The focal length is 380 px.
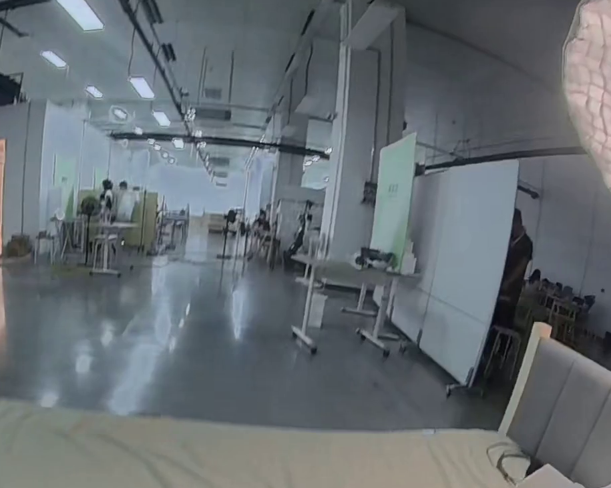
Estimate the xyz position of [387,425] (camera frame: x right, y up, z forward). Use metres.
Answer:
(0.529, -1.013, 2.043)

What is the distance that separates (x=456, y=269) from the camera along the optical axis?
337.2 centimetres

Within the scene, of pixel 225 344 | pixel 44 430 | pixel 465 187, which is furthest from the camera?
pixel 465 187

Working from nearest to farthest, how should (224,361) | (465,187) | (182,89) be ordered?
1. (224,361)
2. (465,187)
3. (182,89)

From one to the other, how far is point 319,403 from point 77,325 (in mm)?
2137

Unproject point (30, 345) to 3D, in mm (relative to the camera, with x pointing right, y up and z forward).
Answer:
(-1960, -653, 2149)

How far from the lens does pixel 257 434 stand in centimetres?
88.9

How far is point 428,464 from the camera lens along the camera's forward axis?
890 millimetres

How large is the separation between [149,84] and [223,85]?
4.857 feet

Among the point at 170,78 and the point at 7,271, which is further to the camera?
the point at 170,78

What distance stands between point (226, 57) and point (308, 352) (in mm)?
6114

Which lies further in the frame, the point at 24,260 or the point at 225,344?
the point at 24,260

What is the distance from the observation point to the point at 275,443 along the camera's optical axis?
0.866 metres

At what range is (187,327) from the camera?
3.208 metres

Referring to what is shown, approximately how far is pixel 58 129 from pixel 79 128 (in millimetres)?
550

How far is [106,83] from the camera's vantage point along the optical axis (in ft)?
21.613

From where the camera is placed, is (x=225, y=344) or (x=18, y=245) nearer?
(x=225, y=344)

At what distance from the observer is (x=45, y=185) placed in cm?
571.3

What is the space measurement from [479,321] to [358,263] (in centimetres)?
117.3

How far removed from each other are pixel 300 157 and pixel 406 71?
2.622 metres

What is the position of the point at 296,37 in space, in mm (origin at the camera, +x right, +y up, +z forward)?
(81, 3795, 6523)

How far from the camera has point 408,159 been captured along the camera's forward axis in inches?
163.13

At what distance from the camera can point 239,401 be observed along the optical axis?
1987 millimetres
